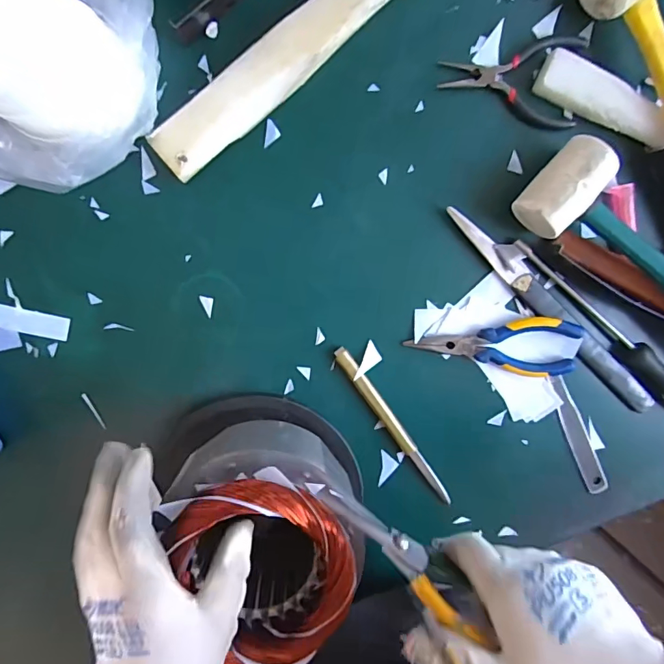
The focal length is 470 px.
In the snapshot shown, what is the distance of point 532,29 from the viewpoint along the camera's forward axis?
0.404 metres

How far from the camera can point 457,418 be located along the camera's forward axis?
45.3 centimetres

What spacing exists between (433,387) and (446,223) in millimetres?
151

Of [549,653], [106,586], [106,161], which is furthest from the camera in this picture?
[106,161]

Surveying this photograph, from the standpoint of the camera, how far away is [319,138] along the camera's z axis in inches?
16.01

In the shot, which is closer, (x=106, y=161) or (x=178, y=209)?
(x=106, y=161)

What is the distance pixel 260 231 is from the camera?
41.6 centimetres

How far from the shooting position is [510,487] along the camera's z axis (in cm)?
46.6

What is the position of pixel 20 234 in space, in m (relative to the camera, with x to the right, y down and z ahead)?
(-0.268, -0.084, 0.407)

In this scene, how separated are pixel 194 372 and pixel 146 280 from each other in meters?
0.091

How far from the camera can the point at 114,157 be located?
37.3 cm

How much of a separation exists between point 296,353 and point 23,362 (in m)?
0.244

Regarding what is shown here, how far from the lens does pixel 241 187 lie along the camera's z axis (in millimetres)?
407

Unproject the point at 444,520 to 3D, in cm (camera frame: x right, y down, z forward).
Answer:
(11.1, 18.5, 46.4)

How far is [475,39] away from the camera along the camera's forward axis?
40.3 cm

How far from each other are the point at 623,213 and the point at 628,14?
0.512 ft

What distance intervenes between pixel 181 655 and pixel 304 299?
27.3 centimetres

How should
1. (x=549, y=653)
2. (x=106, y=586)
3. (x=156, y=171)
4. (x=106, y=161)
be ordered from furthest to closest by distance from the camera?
(x=156, y=171) → (x=106, y=161) → (x=106, y=586) → (x=549, y=653)

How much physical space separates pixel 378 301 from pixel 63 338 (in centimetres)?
28.2

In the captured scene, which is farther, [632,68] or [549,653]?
[632,68]

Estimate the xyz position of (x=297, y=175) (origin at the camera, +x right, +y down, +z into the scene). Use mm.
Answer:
(-30, -136, 411)

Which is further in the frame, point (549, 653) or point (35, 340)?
point (35, 340)

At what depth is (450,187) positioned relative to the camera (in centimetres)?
41.7
